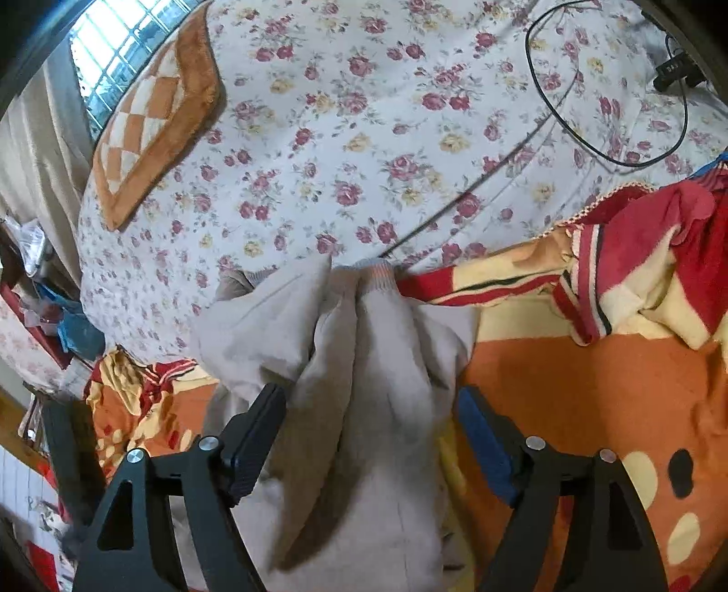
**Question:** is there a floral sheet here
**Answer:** Yes

